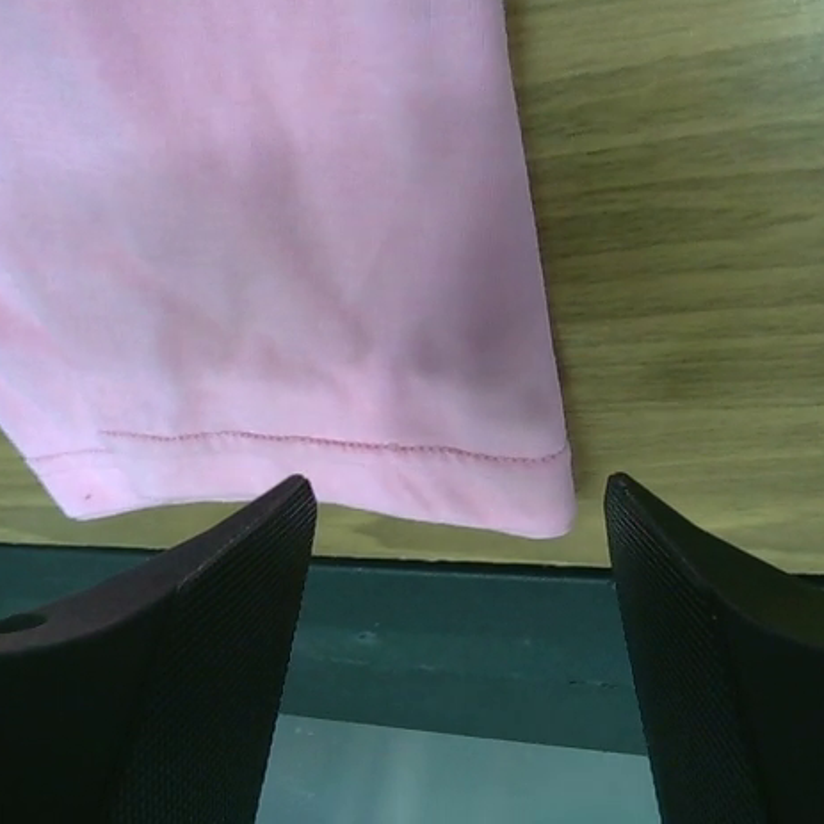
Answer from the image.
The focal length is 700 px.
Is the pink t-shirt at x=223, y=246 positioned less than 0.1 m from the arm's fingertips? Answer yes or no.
Yes
